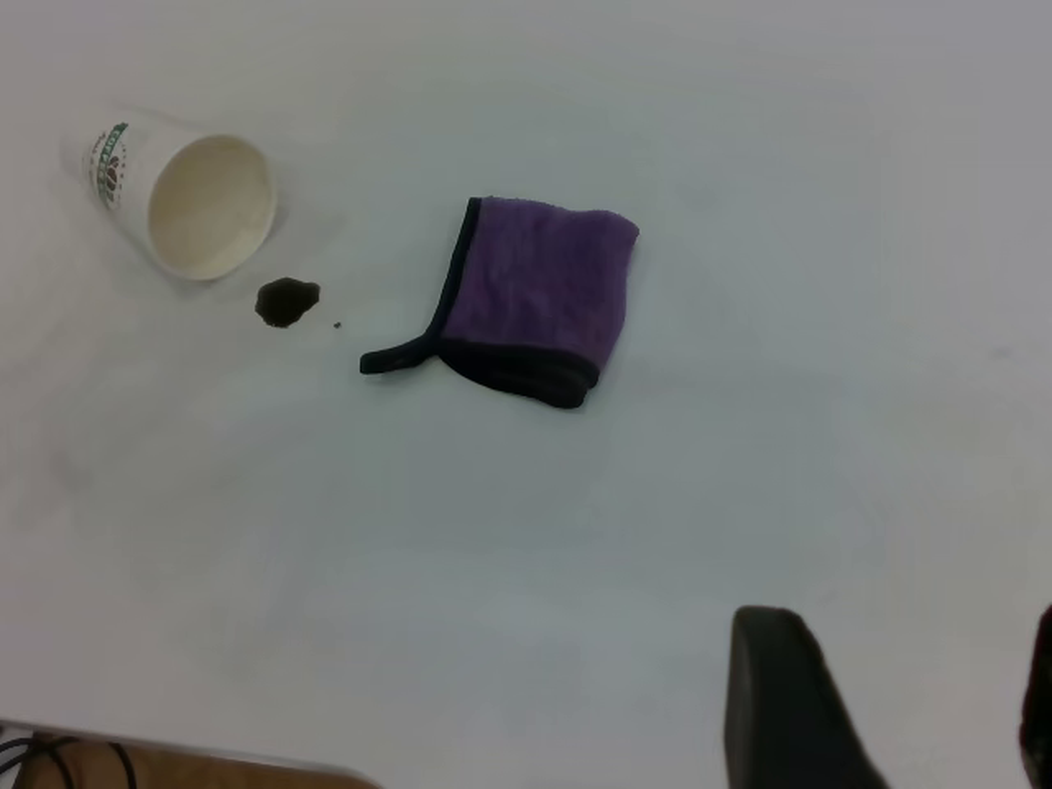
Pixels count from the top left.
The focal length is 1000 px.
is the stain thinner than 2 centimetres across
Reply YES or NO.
NO.
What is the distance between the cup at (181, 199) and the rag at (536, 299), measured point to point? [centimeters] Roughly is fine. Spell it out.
Twenty-two centimetres.
